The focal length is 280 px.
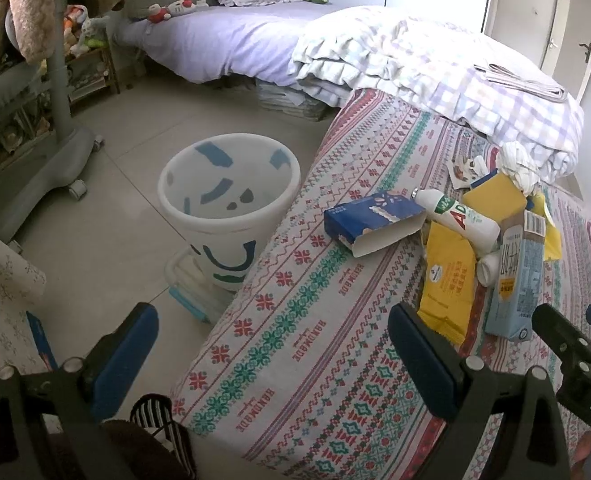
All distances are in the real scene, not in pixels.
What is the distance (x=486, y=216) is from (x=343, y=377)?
248 millimetres

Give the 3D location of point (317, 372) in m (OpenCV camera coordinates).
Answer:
(0.018, 0.102, 0.194)

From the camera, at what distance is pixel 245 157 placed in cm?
41.4

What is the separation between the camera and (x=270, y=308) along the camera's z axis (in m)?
0.22

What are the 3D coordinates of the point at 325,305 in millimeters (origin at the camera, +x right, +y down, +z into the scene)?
(26, 56, 231)

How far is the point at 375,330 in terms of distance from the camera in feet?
0.72

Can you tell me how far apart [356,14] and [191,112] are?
0.80 meters

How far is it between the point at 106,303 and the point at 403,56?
0.85m

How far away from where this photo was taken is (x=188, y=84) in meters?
1.20

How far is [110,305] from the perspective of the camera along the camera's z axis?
0.50 m

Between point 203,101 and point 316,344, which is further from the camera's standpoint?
point 203,101

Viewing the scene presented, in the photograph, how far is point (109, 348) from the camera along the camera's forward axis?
0.07 metres

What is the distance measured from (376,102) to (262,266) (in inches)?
16.36

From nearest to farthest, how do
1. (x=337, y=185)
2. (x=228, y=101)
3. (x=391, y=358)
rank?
(x=391, y=358) → (x=337, y=185) → (x=228, y=101)

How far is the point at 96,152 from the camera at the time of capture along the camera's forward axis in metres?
0.82

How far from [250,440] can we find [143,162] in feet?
2.94

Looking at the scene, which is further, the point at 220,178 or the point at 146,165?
the point at 146,165

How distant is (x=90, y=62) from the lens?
99.5cm

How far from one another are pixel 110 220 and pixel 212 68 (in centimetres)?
66.0

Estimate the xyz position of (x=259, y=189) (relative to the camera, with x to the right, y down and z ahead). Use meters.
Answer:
(-0.061, -0.085, 0.458)

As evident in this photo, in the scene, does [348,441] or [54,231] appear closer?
[348,441]

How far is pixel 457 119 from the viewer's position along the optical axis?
418 mm

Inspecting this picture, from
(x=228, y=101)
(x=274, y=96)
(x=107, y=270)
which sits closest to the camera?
(x=107, y=270)
